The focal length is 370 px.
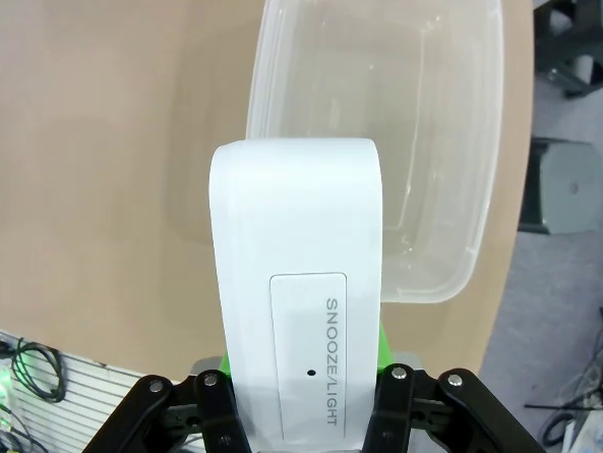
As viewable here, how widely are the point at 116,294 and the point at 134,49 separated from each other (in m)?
0.30

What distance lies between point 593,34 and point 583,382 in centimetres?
166.5

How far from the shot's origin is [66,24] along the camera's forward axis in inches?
14.47

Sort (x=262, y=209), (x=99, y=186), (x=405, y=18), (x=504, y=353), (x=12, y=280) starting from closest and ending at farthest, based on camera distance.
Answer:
1. (x=262, y=209)
2. (x=405, y=18)
3. (x=99, y=186)
4. (x=12, y=280)
5. (x=504, y=353)

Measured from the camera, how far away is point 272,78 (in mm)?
300

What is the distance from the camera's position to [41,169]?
40.2cm

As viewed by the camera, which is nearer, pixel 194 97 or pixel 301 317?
pixel 301 317

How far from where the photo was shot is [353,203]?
8.7 cm

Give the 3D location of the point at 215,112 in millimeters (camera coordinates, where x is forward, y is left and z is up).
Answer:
(388, 95, 125)

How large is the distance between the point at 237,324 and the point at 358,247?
0.04m

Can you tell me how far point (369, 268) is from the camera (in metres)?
0.09

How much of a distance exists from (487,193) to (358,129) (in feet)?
0.51

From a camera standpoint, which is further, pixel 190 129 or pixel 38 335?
pixel 38 335

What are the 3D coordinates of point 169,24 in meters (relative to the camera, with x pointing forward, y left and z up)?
(0.370, 0.154, 0.235)

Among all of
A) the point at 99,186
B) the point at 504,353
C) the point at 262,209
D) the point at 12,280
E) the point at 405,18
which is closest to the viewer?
the point at 262,209

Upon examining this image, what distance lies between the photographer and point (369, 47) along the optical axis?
0.37 metres

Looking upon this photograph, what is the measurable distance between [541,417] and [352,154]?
6.919 ft

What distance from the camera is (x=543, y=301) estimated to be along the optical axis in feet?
4.43

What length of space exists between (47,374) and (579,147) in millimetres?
1468

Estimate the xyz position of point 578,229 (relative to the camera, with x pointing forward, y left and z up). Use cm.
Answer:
(88.1, -81.6, -0.8)

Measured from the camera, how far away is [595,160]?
0.85 metres

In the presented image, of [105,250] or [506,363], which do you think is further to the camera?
[506,363]

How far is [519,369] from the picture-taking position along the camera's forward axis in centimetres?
140.6
